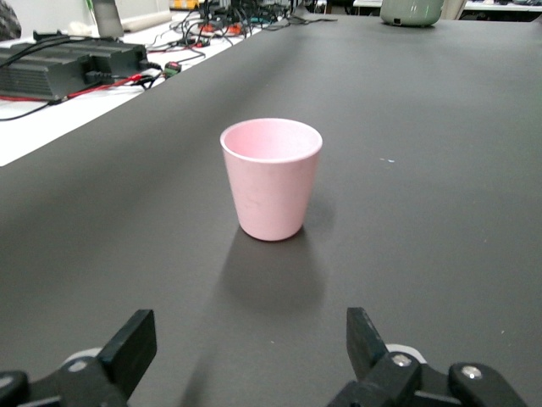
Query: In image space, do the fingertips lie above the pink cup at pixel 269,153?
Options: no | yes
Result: no
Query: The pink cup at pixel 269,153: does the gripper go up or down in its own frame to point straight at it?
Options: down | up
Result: up
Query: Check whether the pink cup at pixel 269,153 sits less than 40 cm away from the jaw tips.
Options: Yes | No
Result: Yes
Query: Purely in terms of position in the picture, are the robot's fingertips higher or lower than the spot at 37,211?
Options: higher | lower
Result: lower
